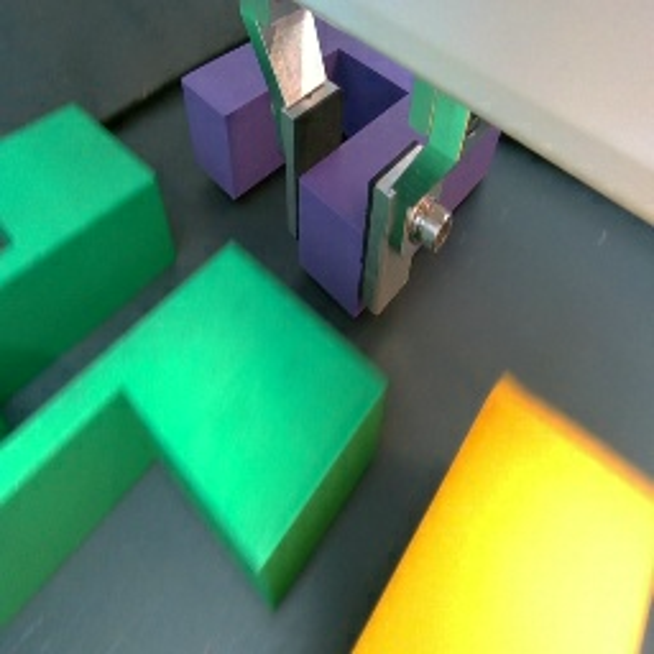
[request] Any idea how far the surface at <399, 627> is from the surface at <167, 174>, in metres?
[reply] Straight line: 0.180 m.
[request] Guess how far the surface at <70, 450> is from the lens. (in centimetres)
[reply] I'd estimate 9.5 cm.
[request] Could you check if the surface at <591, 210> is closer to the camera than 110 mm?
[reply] Nope
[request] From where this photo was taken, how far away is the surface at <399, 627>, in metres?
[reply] 0.069 m or so.
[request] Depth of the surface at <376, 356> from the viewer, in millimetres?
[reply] Close to 143 mm.
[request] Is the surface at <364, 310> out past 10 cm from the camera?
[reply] Yep
